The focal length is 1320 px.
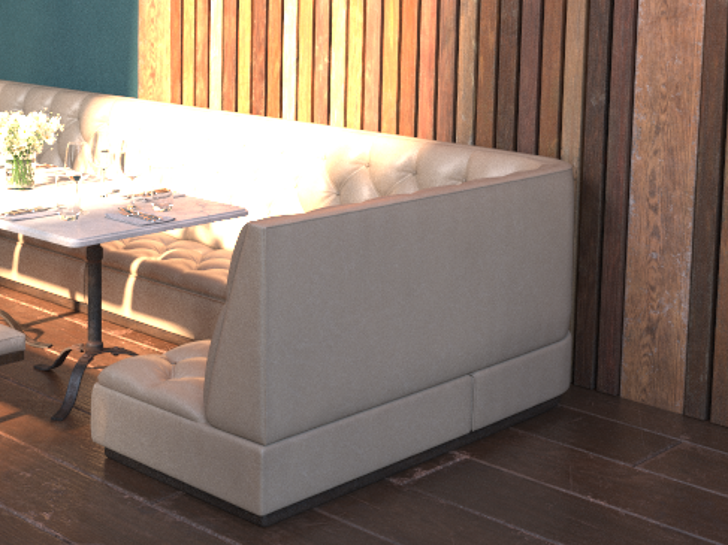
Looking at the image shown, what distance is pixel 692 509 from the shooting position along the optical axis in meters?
4.02

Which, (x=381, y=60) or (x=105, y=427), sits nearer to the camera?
(x=105, y=427)

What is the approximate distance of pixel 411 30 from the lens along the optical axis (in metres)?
5.29

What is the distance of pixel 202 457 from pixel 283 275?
2.00 feet

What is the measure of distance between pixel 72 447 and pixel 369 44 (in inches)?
84.0

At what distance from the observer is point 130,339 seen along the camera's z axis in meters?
5.42

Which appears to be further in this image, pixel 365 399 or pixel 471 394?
pixel 471 394

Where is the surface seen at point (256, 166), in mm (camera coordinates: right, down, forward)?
(-462, -454, 5666)

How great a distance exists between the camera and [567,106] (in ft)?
16.0

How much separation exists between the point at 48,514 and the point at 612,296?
218cm

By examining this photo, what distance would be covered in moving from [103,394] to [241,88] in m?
2.26

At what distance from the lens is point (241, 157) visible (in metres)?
5.73

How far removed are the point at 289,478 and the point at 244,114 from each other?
2.47 metres

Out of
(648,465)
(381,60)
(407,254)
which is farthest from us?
(381,60)

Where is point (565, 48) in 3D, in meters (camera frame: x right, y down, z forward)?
(0.74, -0.82, 4.84)

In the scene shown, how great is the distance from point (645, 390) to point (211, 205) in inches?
66.2

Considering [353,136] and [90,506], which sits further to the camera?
[353,136]

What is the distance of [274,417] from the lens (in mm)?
3674

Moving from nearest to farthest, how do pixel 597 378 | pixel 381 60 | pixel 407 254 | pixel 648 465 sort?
pixel 407 254, pixel 648 465, pixel 597 378, pixel 381 60

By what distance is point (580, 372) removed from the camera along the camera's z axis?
5042mm

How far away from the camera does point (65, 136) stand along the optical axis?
651 centimetres

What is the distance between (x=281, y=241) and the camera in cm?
358

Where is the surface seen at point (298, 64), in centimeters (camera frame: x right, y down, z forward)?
(-29, -91, 575)
